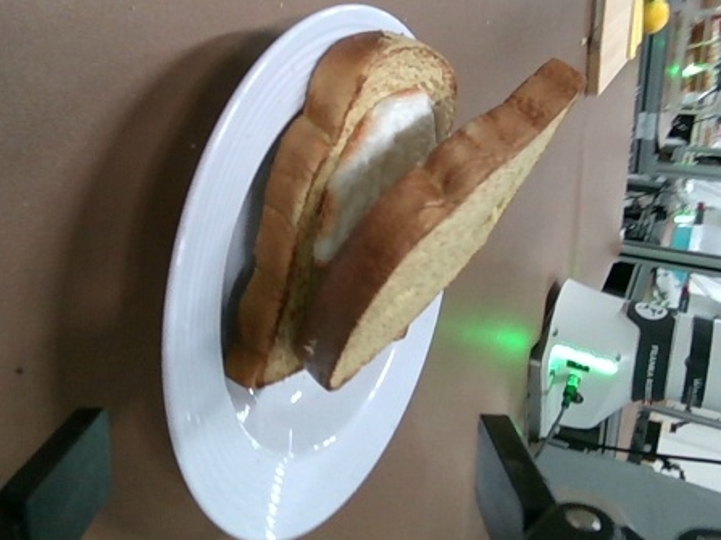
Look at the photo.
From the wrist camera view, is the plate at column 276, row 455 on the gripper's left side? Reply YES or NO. YES.
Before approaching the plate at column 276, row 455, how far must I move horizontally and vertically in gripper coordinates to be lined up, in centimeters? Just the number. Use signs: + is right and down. -1.3, 4.3
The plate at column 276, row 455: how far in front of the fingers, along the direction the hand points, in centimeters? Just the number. 8.2
